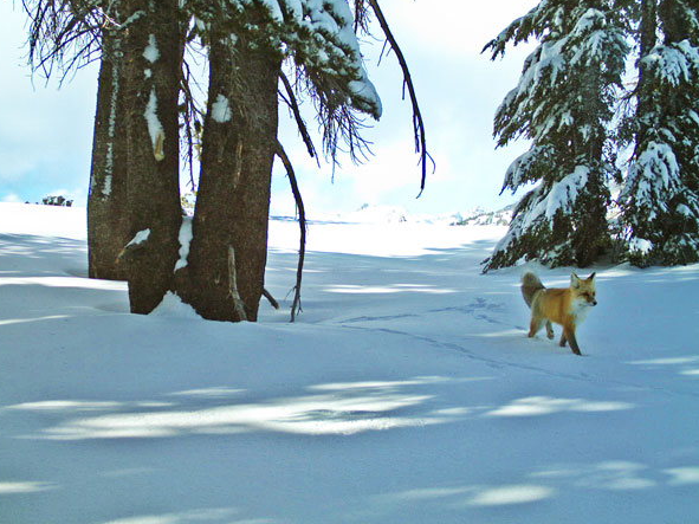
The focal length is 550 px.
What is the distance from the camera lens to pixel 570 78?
37.7 feet

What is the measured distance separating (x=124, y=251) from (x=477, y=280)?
22.9 ft

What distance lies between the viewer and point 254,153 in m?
5.34

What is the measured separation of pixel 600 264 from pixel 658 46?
445cm

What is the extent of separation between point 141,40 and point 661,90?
9.98 metres

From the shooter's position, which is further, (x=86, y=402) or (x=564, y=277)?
(x=564, y=277)

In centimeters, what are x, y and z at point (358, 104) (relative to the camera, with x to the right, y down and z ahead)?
(8, -136, 478)

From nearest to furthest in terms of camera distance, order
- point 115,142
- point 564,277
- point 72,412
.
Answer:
point 72,412 < point 115,142 < point 564,277

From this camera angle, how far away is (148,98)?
18.1 feet

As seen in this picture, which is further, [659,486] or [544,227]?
[544,227]

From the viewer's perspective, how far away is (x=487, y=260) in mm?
12928

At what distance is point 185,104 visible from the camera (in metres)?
8.21

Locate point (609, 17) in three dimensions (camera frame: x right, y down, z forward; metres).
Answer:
(5.28, -4.97, 11.39)

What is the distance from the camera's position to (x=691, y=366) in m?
4.60

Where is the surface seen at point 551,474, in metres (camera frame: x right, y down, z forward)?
(0.95, 1.00, 2.63)

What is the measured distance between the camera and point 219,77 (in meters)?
5.33

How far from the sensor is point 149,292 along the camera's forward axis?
5428 mm

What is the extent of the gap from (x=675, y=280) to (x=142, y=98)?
7571 mm

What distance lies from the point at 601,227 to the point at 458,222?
51.2 ft

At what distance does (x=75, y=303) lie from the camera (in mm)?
5686

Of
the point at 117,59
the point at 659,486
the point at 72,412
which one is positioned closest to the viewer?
the point at 659,486

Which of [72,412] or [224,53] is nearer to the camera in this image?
[72,412]

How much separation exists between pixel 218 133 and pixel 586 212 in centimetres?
867
